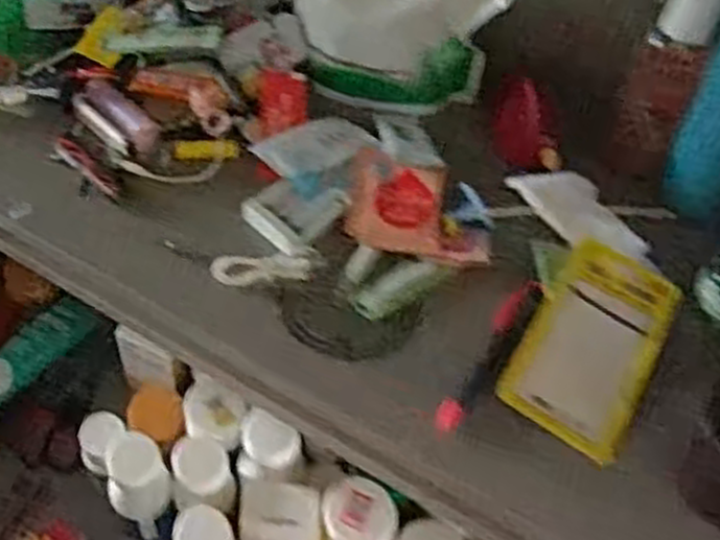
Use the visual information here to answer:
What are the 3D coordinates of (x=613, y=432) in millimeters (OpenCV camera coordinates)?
(140, 89, 540)

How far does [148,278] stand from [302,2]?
0.809ft

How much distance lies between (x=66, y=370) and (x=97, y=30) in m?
0.31

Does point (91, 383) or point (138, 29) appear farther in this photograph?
point (91, 383)

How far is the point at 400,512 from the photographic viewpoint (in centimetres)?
63.7

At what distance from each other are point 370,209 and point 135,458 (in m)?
0.25

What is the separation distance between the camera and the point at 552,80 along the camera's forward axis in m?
0.63

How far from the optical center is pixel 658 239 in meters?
0.64

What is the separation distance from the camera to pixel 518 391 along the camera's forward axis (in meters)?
0.54

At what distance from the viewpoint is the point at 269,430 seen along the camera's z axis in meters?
0.63

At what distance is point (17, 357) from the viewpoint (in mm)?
724

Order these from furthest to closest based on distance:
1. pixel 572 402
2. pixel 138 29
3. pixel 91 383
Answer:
pixel 91 383 → pixel 138 29 → pixel 572 402

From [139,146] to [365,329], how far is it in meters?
0.23

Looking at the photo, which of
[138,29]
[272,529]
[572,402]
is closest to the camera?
[572,402]

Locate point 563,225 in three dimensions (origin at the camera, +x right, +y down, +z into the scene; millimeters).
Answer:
(132, -34, 602)

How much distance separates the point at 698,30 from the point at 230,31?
13.19 inches

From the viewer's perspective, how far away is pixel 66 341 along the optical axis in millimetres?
749

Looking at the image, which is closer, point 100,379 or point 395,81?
point 395,81

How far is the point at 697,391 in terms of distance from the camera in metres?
0.55

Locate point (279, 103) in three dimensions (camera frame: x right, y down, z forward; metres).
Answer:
(-0.064, -0.132, 0.647)

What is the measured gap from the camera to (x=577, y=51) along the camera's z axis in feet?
2.02

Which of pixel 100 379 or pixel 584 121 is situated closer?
pixel 584 121

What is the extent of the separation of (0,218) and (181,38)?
8.29 inches
